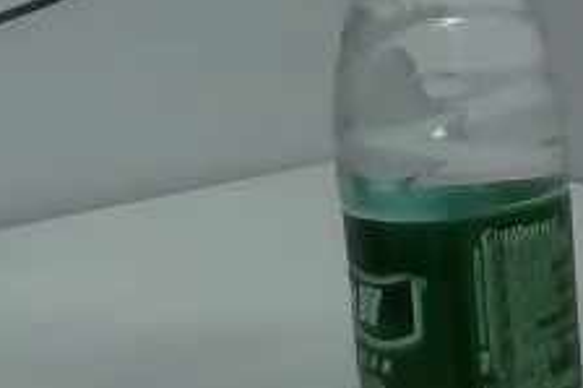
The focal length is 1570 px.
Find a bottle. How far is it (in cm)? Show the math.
Location: (448, 108)
Edge pixels: (344, 209), (567, 187)
Size in the image = sqrt((567 - 344)^2 + (209 - 187)^2) = 224 px
True size ≈ 5.7 cm
Depth = focal length * true size / size in the image = 1570 * 5.7 / 224 = 40.0 cm
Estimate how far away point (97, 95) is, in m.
0.867
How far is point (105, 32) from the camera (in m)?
0.861
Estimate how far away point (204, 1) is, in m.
0.878
